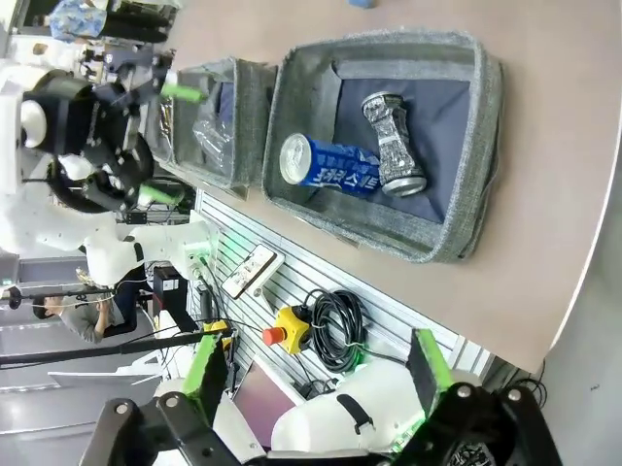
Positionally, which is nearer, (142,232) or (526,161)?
(526,161)

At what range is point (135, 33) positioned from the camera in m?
3.276

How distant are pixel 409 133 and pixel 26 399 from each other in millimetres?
3714

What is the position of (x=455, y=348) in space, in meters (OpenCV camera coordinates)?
(0.231, 0.171, 0.509)

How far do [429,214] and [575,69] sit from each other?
23.1 centimetres

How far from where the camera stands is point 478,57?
0.799ft

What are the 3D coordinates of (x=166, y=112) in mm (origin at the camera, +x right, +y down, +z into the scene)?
(-398, -357, 870)

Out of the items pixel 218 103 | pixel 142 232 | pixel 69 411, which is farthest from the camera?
pixel 69 411

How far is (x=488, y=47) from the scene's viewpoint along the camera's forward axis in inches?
12.12

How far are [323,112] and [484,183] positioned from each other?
0.902 feet

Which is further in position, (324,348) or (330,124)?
(324,348)

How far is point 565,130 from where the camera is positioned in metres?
0.261

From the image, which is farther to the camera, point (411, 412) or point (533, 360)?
point (411, 412)

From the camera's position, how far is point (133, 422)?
0.083 meters

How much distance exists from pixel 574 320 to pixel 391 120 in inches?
39.42

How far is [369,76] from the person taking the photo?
0.424m

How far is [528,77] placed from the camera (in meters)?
0.281

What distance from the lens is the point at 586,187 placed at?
0.251m

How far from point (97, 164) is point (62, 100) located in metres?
0.073

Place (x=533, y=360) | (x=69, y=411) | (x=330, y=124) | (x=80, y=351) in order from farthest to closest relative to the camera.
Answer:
(x=69, y=411) → (x=80, y=351) → (x=330, y=124) → (x=533, y=360)

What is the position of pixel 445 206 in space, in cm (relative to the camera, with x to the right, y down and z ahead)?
(14.7, -3.8, 36.3)

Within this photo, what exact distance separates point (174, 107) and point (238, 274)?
1.383 feet

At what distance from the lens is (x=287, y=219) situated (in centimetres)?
58.2
